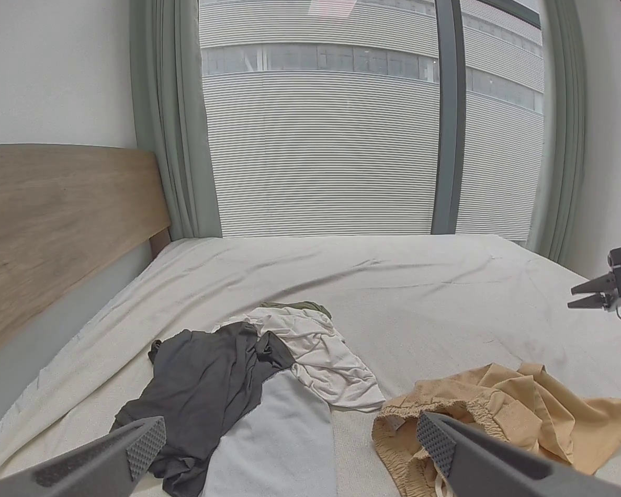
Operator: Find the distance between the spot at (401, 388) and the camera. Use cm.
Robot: 43.0 centimetres
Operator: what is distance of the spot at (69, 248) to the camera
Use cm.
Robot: 56.3 centimetres
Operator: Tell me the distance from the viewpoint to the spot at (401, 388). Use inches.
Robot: 16.9 inches
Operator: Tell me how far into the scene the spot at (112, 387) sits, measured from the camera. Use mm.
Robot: 372 millimetres
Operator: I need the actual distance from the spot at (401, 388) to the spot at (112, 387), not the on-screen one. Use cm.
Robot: 52.7 centimetres
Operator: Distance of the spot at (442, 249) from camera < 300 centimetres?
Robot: Yep
